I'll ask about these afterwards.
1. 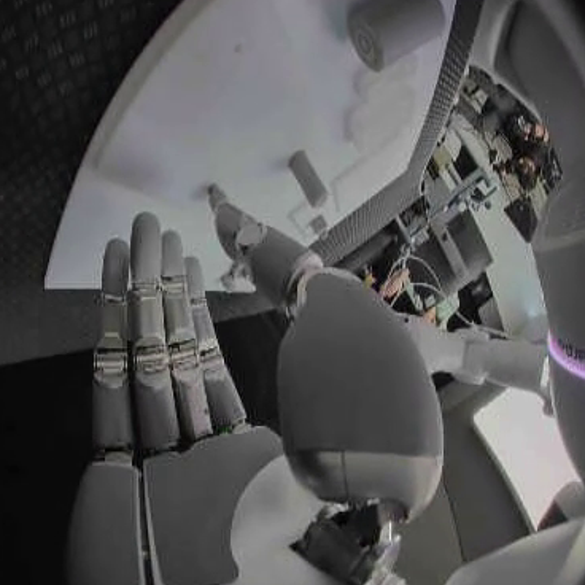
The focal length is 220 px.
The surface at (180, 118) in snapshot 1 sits 9.3 cm from the camera.
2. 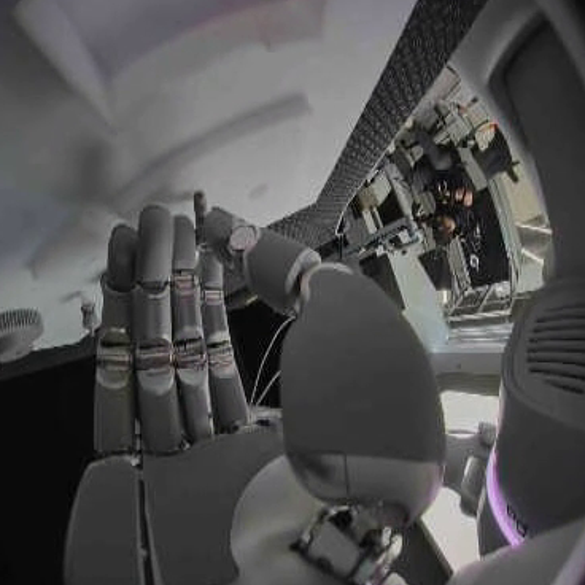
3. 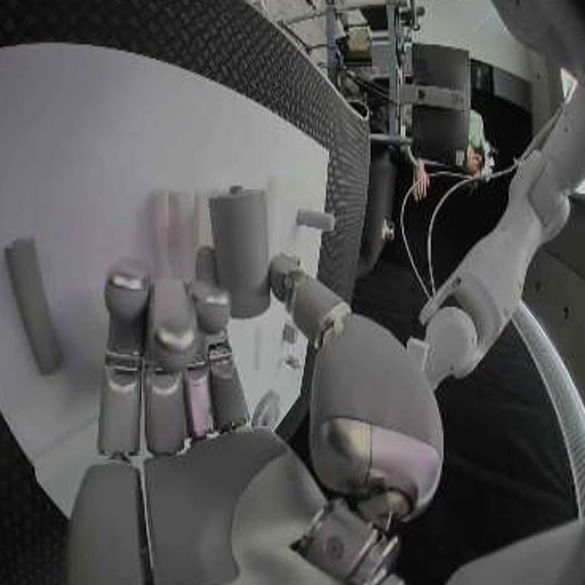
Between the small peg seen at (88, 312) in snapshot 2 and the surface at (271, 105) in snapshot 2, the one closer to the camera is the surface at (271, 105) in snapshot 2.
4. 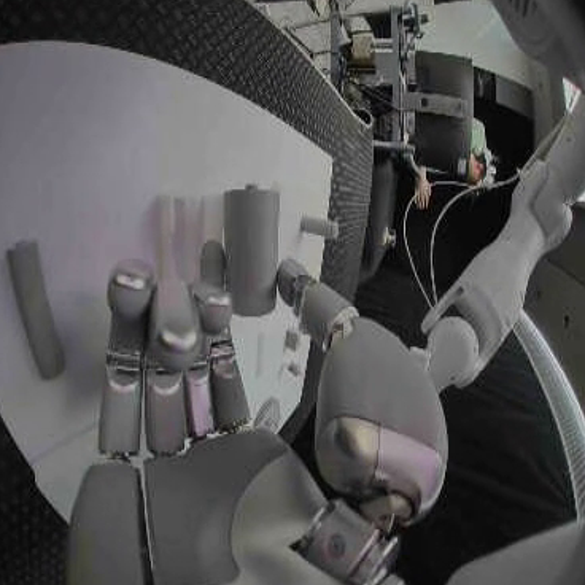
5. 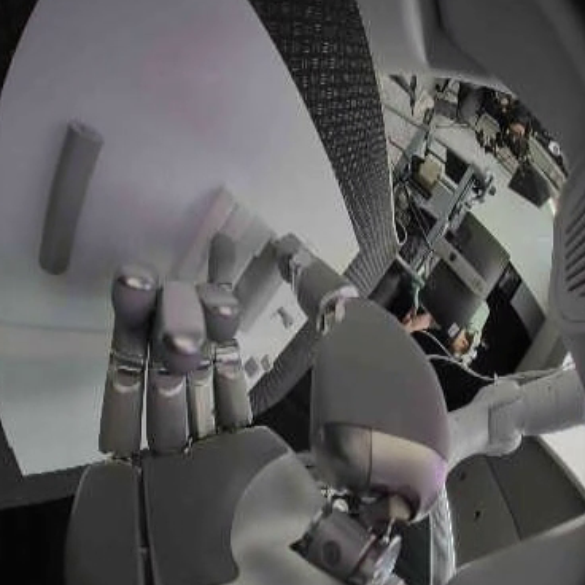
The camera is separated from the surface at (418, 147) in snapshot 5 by 101.2 cm.
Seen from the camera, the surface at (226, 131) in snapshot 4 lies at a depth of 13.5 cm.
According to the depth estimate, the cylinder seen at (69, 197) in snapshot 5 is 4.7 cm from the camera.
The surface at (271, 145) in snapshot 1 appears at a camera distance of 15.6 cm.
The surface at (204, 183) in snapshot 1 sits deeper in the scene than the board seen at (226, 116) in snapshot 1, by 3.3 cm.
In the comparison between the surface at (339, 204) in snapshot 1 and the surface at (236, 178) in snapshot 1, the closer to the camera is the surface at (236, 178) in snapshot 1.
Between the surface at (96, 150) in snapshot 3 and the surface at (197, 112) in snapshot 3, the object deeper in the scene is the surface at (197, 112) in snapshot 3.
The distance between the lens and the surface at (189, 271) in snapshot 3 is 13.7 cm.
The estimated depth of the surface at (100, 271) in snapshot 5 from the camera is 8.4 cm.
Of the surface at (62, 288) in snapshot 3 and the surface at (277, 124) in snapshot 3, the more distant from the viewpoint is the surface at (277, 124) in snapshot 3.
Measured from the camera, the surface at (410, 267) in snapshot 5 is 110.7 cm away.
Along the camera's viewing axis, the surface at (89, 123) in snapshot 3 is 6.0 cm out.
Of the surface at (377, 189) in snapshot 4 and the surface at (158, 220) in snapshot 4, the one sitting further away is the surface at (377, 189) in snapshot 4.
